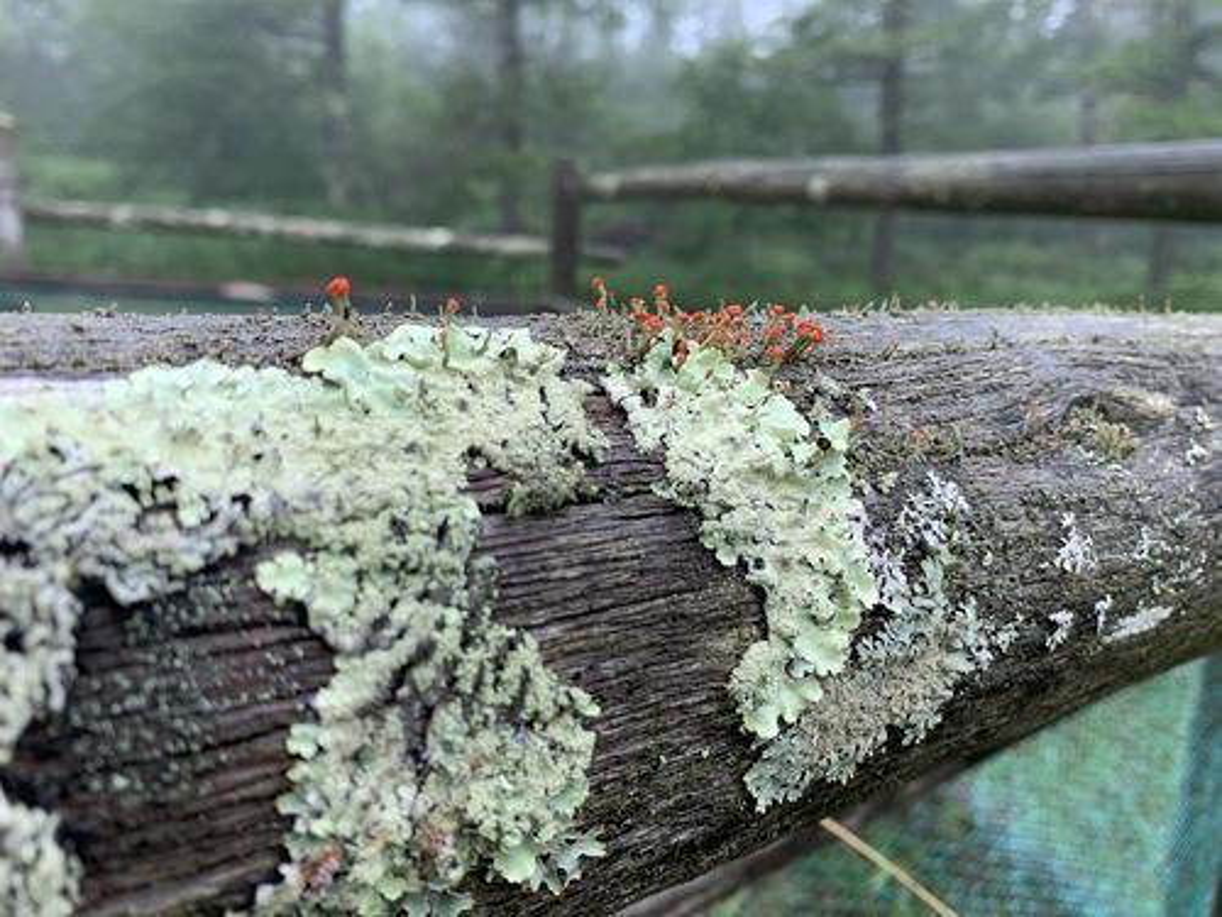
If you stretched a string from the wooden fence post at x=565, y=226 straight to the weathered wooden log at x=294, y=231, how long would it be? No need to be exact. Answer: about 3 feet
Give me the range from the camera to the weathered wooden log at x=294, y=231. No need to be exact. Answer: about 13 feet
